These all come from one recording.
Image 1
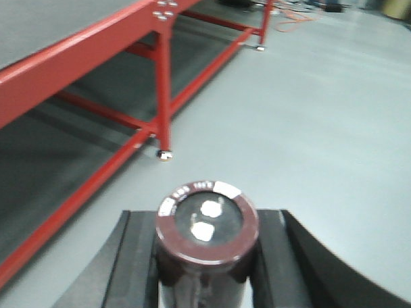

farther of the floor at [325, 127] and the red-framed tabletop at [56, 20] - the floor
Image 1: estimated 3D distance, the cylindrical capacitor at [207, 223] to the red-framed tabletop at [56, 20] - 0.89 meters
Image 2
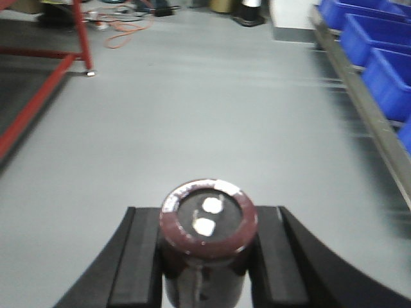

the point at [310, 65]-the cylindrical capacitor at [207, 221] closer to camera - the cylindrical capacitor at [207, 221]
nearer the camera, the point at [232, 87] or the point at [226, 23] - the point at [232, 87]
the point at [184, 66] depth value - 2.27 meters
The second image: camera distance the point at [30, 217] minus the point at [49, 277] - 0.18 meters
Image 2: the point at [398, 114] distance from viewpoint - 1.36 meters
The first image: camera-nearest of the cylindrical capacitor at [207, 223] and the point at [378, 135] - the cylindrical capacitor at [207, 223]
